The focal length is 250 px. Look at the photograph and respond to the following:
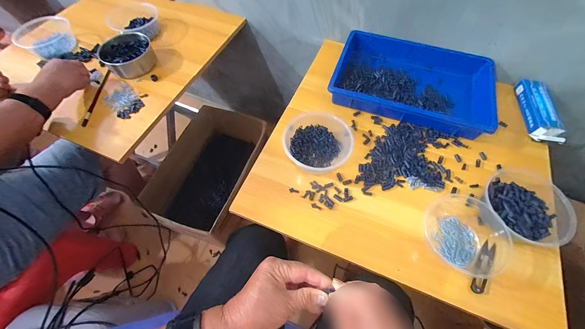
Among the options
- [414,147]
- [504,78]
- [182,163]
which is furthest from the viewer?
[182,163]

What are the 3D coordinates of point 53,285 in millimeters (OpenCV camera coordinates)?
(-671, 339, 703)

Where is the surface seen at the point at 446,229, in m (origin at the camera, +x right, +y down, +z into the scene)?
(0.291, 0.122, 0.471)

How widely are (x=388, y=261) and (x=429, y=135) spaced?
316 mm

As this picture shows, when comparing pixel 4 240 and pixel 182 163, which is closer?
pixel 4 240

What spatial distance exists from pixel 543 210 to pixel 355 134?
0.38m

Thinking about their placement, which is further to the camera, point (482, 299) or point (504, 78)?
point (504, 78)

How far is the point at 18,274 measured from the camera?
62.4cm

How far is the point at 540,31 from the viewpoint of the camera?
0.57 metres

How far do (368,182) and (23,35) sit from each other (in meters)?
1.14

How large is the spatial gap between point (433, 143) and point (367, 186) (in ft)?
0.67

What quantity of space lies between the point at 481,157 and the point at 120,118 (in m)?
0.88

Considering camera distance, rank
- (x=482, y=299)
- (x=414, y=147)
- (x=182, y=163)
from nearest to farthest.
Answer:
1. (x=482, y=299)
2. (x=414, y=147)
3. (x=182, y=163)

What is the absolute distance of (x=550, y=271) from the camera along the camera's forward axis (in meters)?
0.44

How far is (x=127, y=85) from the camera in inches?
28.46

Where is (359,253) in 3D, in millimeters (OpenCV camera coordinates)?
(124, 165, 464)

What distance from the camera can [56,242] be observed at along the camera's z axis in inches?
26.61

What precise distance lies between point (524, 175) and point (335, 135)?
0.40 m

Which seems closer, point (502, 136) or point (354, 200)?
point (354, 200)

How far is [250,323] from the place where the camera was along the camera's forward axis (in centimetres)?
26.6

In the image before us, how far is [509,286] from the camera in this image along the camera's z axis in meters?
0.44

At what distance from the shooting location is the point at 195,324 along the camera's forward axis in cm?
26.2

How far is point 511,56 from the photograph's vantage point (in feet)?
2.05
